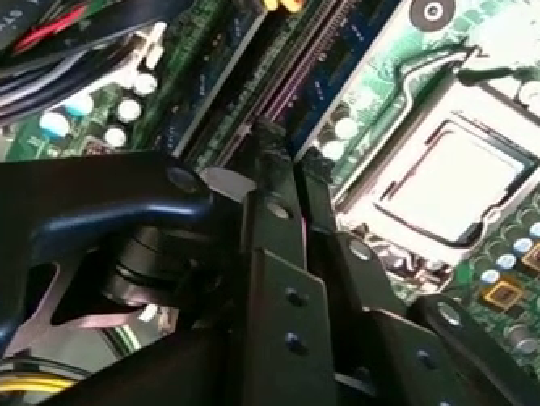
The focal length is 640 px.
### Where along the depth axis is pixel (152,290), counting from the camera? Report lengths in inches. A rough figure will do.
4 in.

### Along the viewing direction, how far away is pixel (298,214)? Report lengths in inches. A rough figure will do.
The camera is 5 in from pixel (298,214).

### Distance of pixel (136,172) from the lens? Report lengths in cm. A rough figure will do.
Depth: 11 cm.

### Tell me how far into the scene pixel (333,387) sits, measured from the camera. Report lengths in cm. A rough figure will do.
It's 8 cm away.

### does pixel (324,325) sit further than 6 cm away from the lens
Yes.

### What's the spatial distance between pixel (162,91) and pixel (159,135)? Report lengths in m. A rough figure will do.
roughly 0.01 m

